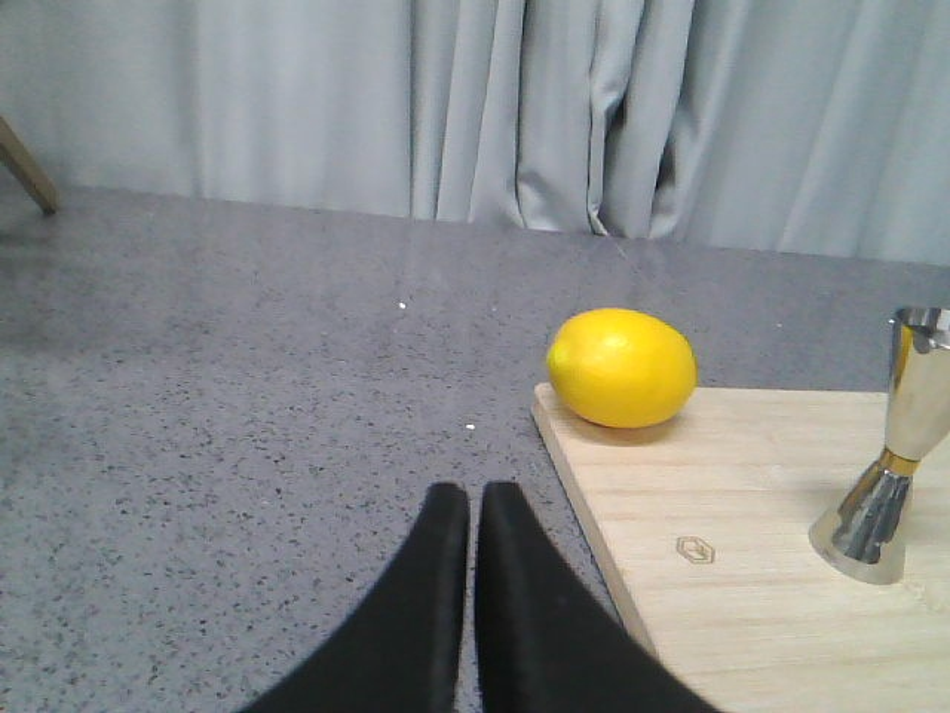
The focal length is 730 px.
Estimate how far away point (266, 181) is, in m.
0.700
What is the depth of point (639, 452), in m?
0.389
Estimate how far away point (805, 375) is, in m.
0.544
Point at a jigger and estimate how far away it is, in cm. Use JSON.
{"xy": [855, 535], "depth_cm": 32.8}
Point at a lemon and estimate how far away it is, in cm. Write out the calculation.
Position in the image: (621, 367)
Opposite edges: (548, 368), (696, 368)
Apparent size = 696 - 548 = 148 px
Real size: about 7.9 cm
Distance = focal length * real size / apparent size = 730 * 7.9 / 148 = 39.0 cm
